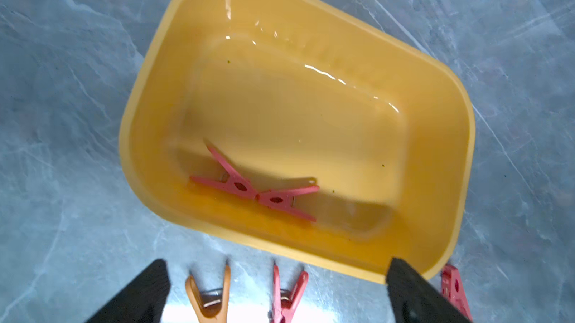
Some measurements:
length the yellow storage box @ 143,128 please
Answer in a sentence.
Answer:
Based on the photo, the length of the yellow storage box @ 143,128 is estimated at 24.8 centimetres.
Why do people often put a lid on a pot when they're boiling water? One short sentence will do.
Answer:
A lid traps heat, so the water boils faster.
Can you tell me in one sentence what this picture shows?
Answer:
A yellow plastic tub with two clothespins in it sits on a grey marbled surface, with more clothespins lying outside it.
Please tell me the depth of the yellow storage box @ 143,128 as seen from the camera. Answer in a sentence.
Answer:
The depth at the yellow storage box @ 143,128 is 16.0 centimetres.
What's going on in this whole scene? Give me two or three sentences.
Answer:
The camera looks down on a yellow tub resting on a grey, marble-patterned surface. Two reddish-pink clothespins lie inside the tub, and an orange one and two more reddish-pink ones are outside it. Dark, blurry gripper fingers poke in at the bottom of the view.
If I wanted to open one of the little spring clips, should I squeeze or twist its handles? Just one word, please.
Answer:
Squeeze
